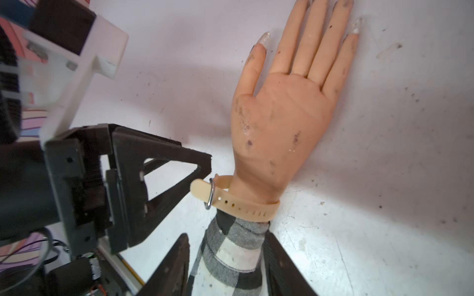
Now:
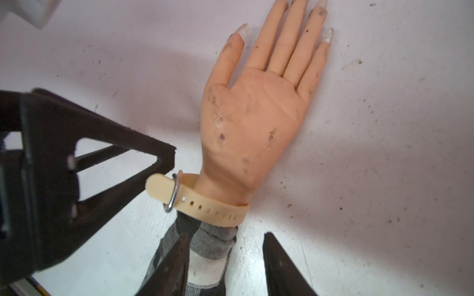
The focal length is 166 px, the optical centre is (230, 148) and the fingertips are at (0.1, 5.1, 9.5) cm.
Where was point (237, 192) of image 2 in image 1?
[266, 191]
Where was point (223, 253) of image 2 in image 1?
[256, 244]
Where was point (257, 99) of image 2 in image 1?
[281, 104]
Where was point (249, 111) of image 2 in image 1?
[273, 117]
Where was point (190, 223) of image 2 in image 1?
[227, 218]
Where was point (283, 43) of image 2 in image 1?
[305, 43]
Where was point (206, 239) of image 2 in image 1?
[240, 231]
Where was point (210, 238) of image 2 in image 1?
[245, 230]
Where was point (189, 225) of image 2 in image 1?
[226, 219]
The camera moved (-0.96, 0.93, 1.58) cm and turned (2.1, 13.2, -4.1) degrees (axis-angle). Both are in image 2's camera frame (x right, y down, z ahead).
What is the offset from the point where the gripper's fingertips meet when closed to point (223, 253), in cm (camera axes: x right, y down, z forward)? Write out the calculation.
In image 1: (256, 244)
Lens distortion: small, but non-square pixels can throw off triangulation
Estimated depth ≈ 12.6 cm
Right of the camera ≈ -0.5 cm
Down from the camera ≈ 7.5 cm
Offset = (right, down, depth) − fingertips = (-0.5, 7.5, 12.6) − (0.1, 5.1, 9.5) = (-0.6, 2.4, 3.1) cm
If I closed now, would that point be between the fingertips? no
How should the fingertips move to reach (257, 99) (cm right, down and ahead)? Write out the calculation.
In image 1: (281, 104)
Lens distortion: small
Corrected for the turn = (281, 104) rotated by (-2.1, -13.2, 4.1) degrees = (244, 114)
Shift in y = 114 − 99 = 15 px
Pixels from centre = 114 − 148 = -34 px
Depth = (focal length × move down − pixels from centre × move ahead) / shift = (166 × 0.93 − (-34) × 1.58) / 15 = (154.38 − (-53.72)) / 15 = 208.1 / 15 = 13.9 cm
Right of the camera ≈ 2.3 cm
Down from the camera ≈ -3.8 cm
Offset = (right, down, depth) − fingertips = (2.3, -3.8, 13.9) − (0.1, 5.1, 9.5) = (2.2, -8.9, 4.4) cm
If I closed now, would that point be between the fingertips? no
